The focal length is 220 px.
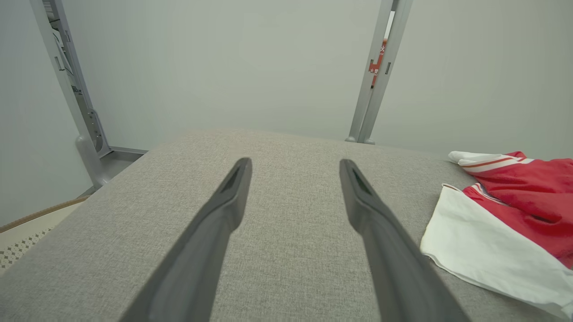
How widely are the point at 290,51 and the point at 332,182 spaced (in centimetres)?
49.1

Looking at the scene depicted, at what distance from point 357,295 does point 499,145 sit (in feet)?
2.947

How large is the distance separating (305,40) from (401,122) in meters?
0.416

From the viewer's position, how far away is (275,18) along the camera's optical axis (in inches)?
24.29

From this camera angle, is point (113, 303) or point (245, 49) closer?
point (113, 303)

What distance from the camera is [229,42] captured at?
657mm

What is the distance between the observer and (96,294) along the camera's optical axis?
17.8 cm

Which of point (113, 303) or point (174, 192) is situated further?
point (174, 192)

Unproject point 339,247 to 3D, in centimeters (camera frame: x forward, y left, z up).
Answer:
(23.0, -5.6, -9.8)

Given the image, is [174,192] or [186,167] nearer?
[174,192]

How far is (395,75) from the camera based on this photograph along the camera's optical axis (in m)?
0.667

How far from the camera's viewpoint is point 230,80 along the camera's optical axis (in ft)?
2.346

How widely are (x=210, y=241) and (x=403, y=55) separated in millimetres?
748

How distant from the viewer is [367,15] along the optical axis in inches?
23.41

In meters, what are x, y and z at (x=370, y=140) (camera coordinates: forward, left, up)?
(0.786, -0.301, 0.050)

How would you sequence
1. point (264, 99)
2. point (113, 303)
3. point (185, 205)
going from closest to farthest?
point (113, 303), point (185, 205), point (264, 99)

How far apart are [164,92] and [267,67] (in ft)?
1.235

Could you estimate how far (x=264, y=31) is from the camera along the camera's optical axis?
63.5 cm

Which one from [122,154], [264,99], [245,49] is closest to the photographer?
[245,49]

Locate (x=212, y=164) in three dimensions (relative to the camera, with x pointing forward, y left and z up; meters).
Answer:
(0.347, 0.117, -0.015)

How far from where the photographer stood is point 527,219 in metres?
0.267

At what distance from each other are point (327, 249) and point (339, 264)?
0.019 m

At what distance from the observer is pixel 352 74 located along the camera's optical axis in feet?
2.219
